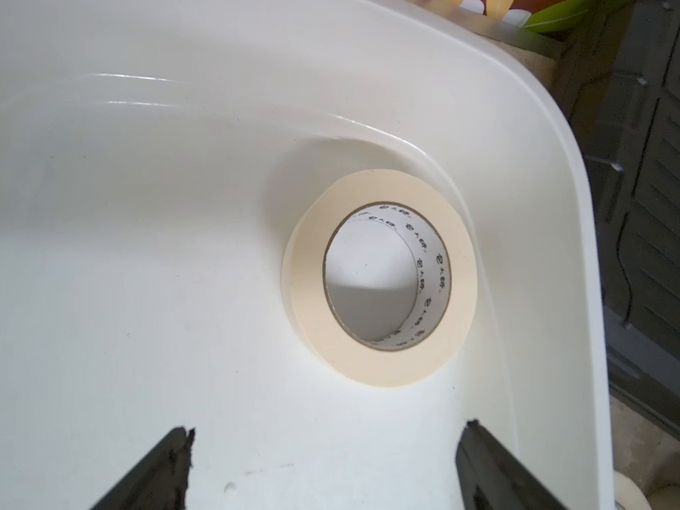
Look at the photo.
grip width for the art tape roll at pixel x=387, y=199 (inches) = 4.6
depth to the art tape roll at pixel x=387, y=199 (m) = 0.200
